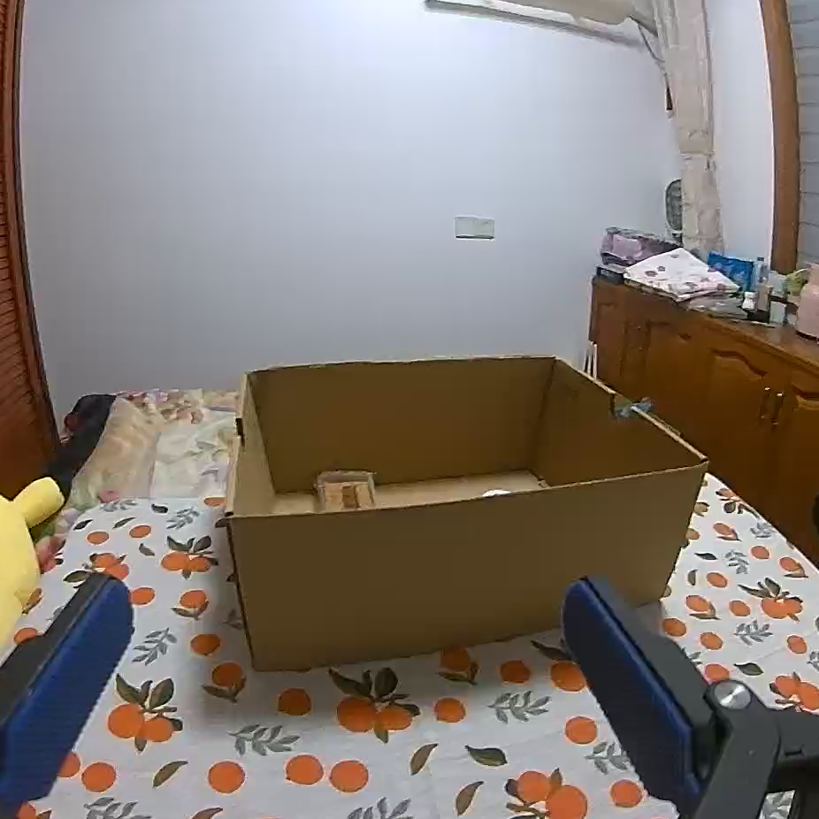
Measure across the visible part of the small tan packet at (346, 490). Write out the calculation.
Physical size ≈ 5.4 cm
Edges: (316, 493), (375, 488)
Size in pixels = sqrt((375 - 316)^2 + (493 - 488)^2) = 59 px
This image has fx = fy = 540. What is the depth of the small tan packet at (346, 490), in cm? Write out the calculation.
Depth = focal length * physical size / size in pixels = 540 * 5.4 / 59 = 49.4 cm
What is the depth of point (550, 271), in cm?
224.3
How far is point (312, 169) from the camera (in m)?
1.97
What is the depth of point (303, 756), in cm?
25.8
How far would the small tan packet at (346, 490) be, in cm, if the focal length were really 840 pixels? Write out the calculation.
Depth = focal length * physical size / size in pixels = 840 * 5.4 / 59 = 76.9 cm
